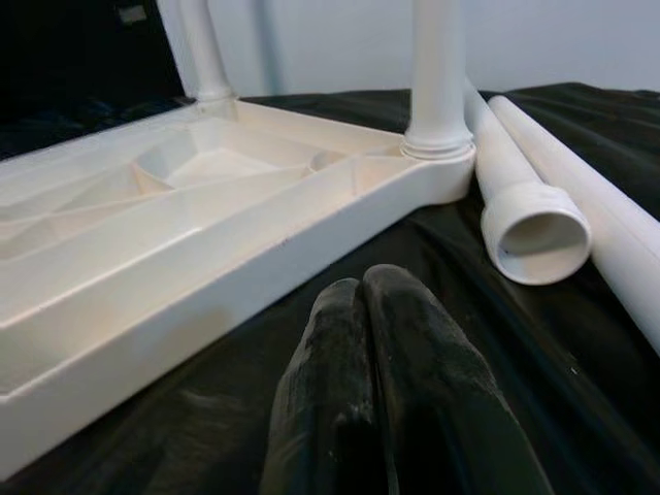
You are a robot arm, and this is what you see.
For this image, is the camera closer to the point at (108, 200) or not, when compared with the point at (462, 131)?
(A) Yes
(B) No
B
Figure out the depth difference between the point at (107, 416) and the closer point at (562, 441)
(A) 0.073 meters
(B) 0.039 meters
B
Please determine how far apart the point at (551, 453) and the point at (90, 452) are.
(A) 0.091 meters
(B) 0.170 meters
B
